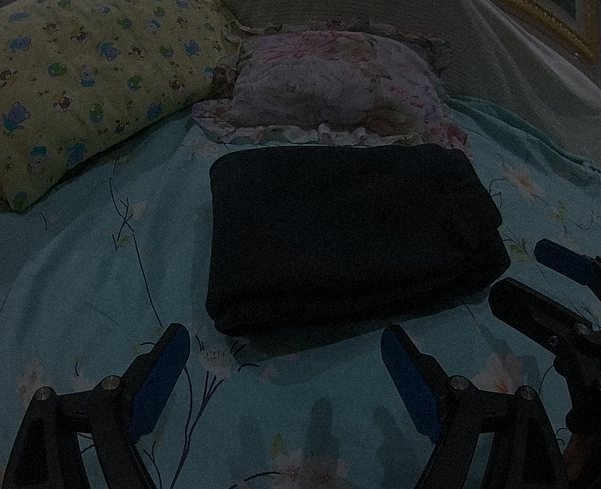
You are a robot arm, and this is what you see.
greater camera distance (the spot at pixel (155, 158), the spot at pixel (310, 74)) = the spot at pixel (310, 74)
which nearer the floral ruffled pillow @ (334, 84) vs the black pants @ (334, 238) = the black pants
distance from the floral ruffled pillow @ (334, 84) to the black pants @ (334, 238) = 31.7 cm
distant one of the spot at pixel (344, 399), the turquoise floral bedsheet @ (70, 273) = the turquoise floral bedsheet @ (70, 273)
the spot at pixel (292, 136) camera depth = 37.6 cm
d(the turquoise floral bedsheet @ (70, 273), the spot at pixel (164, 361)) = 19.1 cm
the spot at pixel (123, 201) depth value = 25.9 cm
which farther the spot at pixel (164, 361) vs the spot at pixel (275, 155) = the spot at pixel (275, 155)
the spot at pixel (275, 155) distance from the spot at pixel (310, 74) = 25.7 cm
